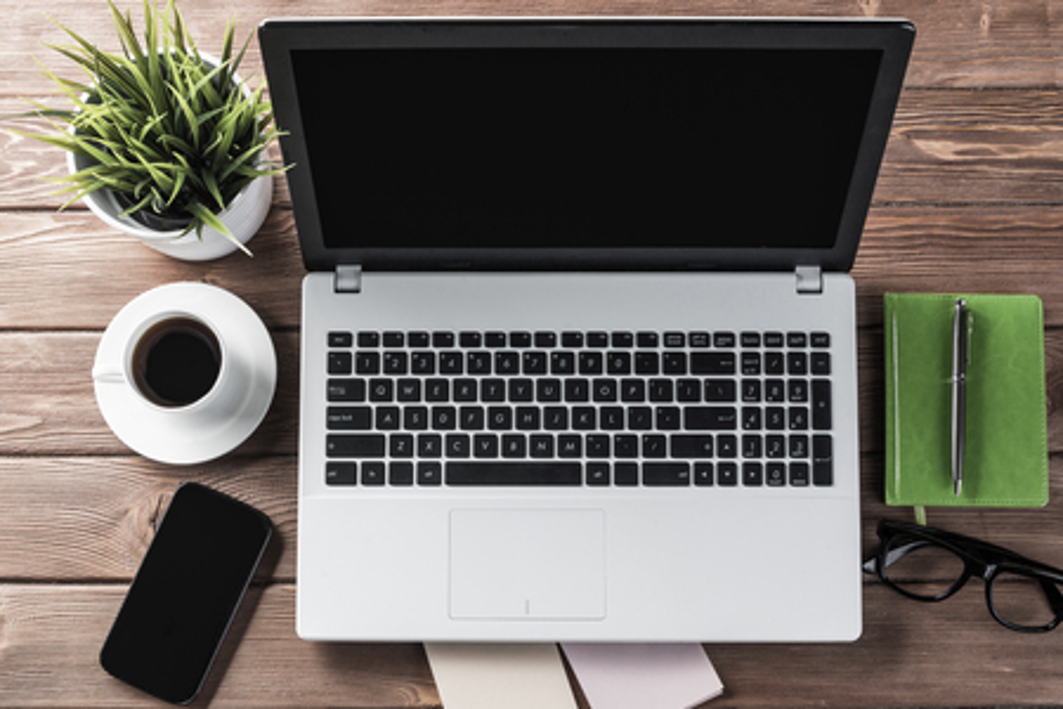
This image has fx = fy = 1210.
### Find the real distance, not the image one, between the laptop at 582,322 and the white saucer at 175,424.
The 3D distance between the laptop at 582,322 and the white saucer at 175,424 comes to 28.1 centimetres.

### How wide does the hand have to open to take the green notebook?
Side to side, the width of the green notebook is about 10.9 centimetres.

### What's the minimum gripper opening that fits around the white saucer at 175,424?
Side to side, the width of the white saucer at 175,424 is about 12.3 centimetres.

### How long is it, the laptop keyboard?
Based on the photo, the length of the laptop keyboard is estimated at 32.9 centimetres.

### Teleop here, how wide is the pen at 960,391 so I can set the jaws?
The width across the pen at 960,391 works out to 0.8 centimetres.

